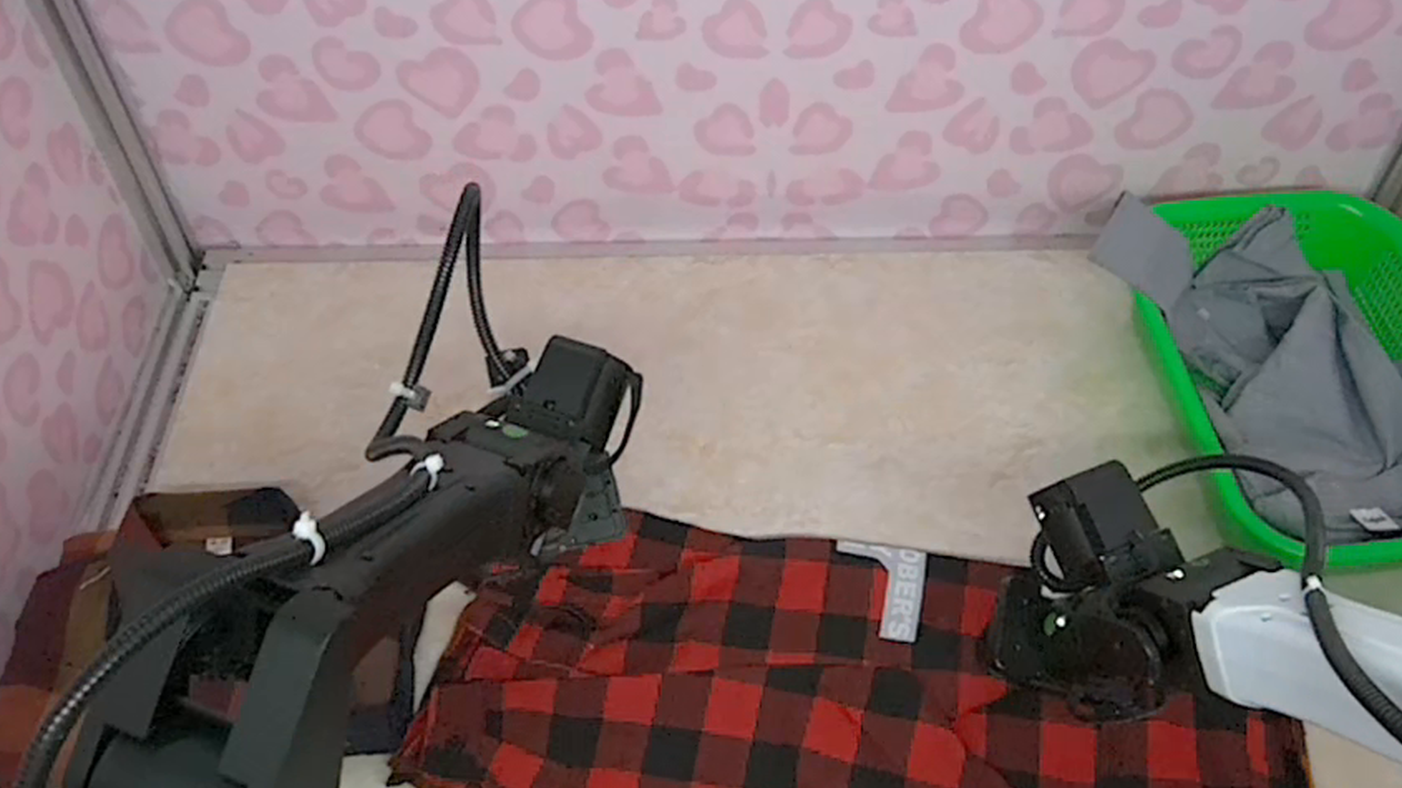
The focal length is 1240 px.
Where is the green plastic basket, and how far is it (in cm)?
(1348, 238), 113.4 cm
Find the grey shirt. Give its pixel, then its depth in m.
(1334, 435), 1.038 m
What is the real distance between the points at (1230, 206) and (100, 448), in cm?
105.4
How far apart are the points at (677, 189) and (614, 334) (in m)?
0.161
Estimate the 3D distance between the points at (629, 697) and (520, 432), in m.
0.298
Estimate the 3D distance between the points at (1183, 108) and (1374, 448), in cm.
34.7
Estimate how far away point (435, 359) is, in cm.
77.3
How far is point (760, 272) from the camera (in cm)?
121.6
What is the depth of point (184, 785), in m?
0.492
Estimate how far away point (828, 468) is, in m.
1.072
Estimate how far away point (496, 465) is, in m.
0.666
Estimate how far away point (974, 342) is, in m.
1.173
